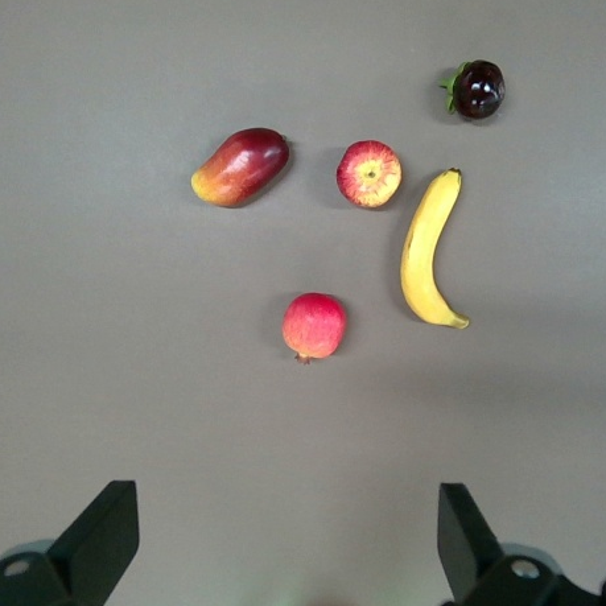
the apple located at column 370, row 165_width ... 6.9 centimeters
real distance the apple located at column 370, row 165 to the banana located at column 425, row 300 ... 17.0 centimeters
